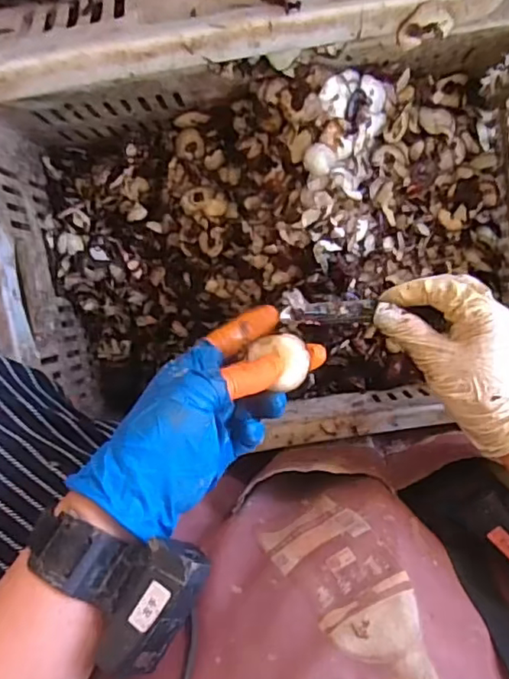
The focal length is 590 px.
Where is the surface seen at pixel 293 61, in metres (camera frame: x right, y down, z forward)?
(0.031, -0.206, 0.456)

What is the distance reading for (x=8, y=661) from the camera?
0.956 feet

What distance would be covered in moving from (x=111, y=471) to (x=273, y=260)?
259 mm

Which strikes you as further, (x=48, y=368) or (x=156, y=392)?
(x=48, y=368)

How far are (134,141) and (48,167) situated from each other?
0.313 feet

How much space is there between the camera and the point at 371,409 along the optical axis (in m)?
0.493

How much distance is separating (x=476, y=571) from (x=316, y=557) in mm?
111

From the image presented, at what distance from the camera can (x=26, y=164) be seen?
569 mm

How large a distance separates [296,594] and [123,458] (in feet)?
0.431

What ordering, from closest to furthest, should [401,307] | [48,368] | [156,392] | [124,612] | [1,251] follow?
[124,612], [156,392], [401,307], [1,251], [48,368]

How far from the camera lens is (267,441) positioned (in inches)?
19.01

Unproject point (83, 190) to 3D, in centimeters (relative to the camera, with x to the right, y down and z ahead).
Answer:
(-16.3, -14.3, 60.0)

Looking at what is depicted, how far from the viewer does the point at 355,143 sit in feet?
1.652

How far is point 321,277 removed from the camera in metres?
0.503

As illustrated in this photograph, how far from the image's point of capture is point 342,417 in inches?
19.11

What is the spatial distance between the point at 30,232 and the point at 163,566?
0.355 meters

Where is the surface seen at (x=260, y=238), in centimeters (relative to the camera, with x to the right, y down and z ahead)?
(0.6, -8.7, 52.1)

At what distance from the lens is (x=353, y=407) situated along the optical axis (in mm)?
511

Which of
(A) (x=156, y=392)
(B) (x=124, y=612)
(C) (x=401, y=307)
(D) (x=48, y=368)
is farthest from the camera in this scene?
(D) (x=48, y=368)

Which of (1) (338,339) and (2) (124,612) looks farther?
(1) (338,339)

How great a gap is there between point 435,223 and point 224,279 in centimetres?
20.8

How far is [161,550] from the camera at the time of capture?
303mm

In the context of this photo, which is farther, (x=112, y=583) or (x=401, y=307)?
(x=401, y=307)
